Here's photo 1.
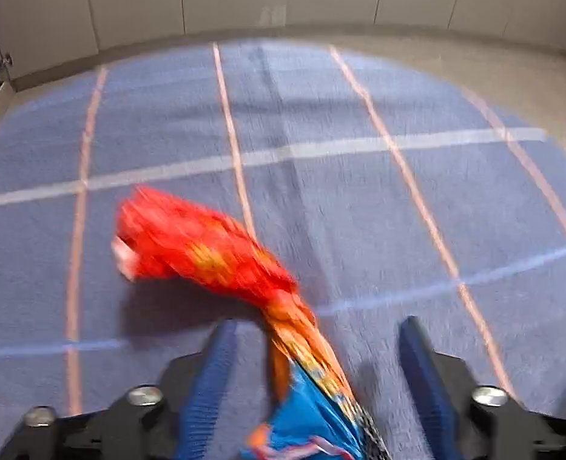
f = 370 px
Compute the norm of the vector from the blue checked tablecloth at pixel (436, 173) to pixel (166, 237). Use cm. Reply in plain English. Straight-line distance, the blue checked tablecloth at pixel (436, 173) to pixel (166, 237): 15.4 cm.
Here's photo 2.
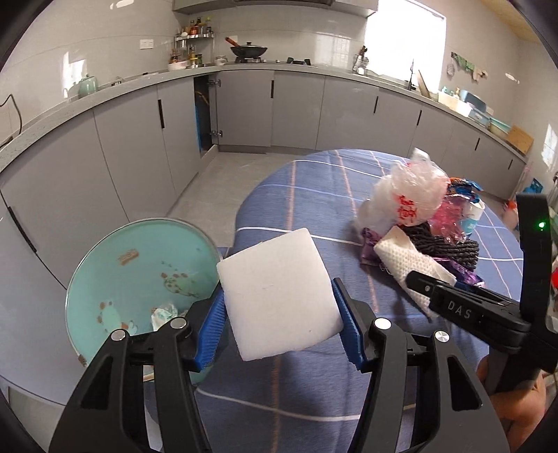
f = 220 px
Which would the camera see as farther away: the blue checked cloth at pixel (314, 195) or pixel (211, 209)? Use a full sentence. Between the blue checked cloth at pixel (314, 195) and pixel (211, 209), the more distant from the lens is pixel (211, 209).
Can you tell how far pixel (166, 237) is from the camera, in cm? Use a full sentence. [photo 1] Pixel (166, 237) lies at roughly 11.2 cm from the camera.
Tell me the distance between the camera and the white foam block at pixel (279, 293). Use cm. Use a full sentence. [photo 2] The z-distance from the camera to the white foam block at pixel (279, 293) is 9.6 cm.
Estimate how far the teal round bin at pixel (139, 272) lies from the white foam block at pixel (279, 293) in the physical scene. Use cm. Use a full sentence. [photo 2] Between the white foam block at pixel (279, 293) and the teal round bin at pixel (139, 272), the distance is 30.7 cm.
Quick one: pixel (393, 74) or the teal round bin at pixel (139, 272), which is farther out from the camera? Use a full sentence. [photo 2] In terms of distance to the camera, between the teal round bin at pixel (139, 272) and pixel (393, 74) the larger belongs to pixel (393, 74).
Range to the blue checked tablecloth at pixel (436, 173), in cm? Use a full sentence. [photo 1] The distance between the lens and the blue checked tablecloth at pixel (436, 173) is 19.9 cm.
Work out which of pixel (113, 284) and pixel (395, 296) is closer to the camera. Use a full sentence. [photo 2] In the comparison between pixel (113, 284) and pixel (395, 296), the closer to the camera is pixel (395, 296).
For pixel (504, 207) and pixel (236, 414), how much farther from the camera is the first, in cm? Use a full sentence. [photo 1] How much farther pixel (504, 207) is than pixel (236, 414) from the camera: 5.8 cm.
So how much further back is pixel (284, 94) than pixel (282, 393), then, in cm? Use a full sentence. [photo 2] Along the optical axis, pixel (284, 94) is offset behind pixel (282, 393) by 127.8 cm.
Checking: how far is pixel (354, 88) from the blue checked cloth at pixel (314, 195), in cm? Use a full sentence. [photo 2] The distance of pixel (354, 88) from the blue checked cloth at pixel (314, 195) is about 151.4 cm.
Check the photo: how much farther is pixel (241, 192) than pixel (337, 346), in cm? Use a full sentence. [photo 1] The additional distance from the camera to pixel (241, 192), beyond pixel (337, 346), is 4.5 cm.
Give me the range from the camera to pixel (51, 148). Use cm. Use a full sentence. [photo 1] The camera is separated from pixel (51, 148) by 20.0 cm.
